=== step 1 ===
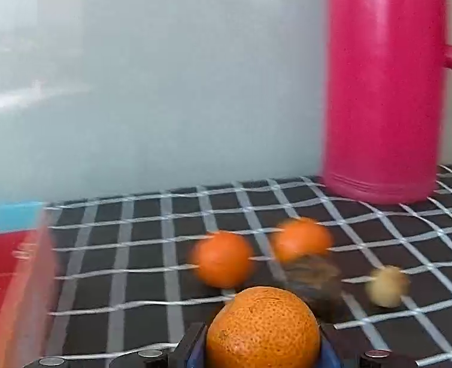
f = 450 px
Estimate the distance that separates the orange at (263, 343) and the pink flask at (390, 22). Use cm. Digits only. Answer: 36.3
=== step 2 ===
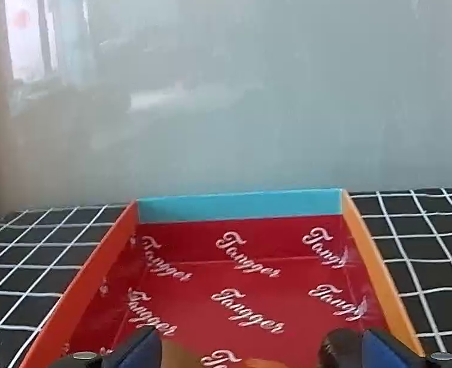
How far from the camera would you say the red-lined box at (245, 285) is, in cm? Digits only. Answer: 32.1
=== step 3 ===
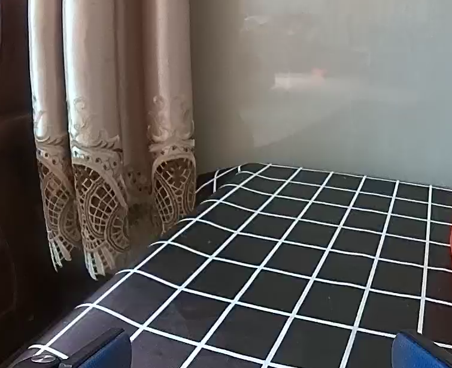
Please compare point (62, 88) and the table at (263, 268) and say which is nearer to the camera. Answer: table at (263, 268)
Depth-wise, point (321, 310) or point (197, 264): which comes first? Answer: point (321, 310)
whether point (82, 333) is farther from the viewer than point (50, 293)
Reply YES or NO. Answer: NO
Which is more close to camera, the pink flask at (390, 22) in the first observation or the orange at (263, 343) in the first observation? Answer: orange
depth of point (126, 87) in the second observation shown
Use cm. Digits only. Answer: 52.6
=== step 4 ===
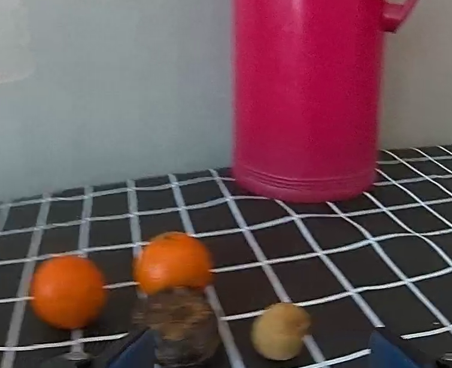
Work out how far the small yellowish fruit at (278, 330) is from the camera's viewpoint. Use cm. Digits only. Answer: 19.0
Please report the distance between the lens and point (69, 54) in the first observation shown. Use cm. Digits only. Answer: 45.9
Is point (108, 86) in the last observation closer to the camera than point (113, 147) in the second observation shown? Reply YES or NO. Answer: YES
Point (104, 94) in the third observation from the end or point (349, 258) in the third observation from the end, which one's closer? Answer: point (349, 258) in the third observation from the end
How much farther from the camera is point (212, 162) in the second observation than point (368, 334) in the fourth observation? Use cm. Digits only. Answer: 32.7
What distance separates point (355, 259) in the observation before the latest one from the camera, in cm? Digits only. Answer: 32.2
